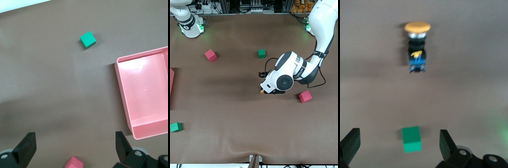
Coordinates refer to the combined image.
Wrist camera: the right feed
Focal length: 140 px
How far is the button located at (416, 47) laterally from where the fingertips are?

23 millimeters to the right.

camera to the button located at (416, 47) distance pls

About 218 millimeters.

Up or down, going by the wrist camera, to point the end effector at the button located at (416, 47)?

Up.

